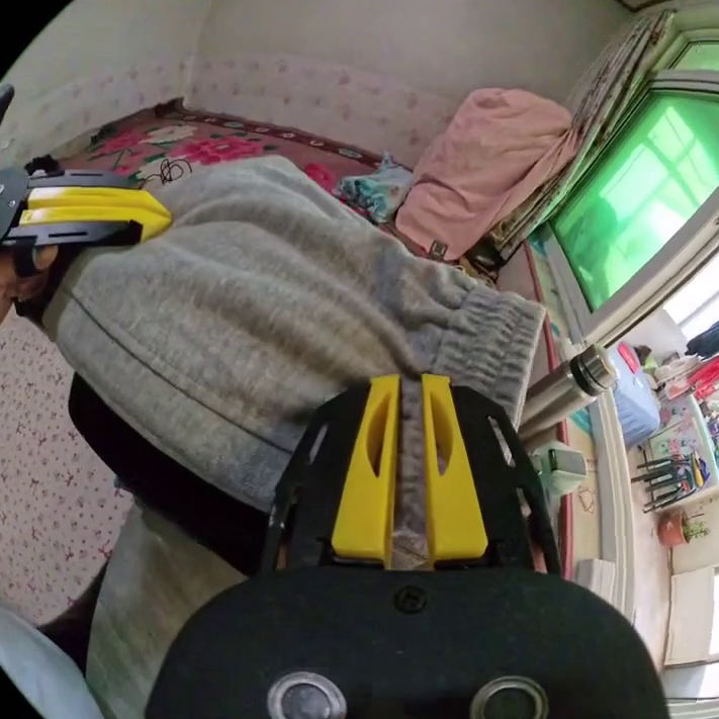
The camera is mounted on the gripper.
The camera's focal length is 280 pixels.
Camera-to-point x=333, y=468 range? Use millimeters.
Answer: 78 mm
what is distance of point x=427, y=175 to the camera
Use millimeters.
Answer: 1151 mm
I'm wondering how far point x=333, y=468 is from point x=481, y=471. Use millimeters.
Answer: 43 mm
So how far away from us is point x=481, y=471 in this picture? Use millimeters.
Answer: 70 mm
Find which of point x=352, y=401 and point x=339, y=492 lies farther from the camera.
Answer: Point x=352, y=401
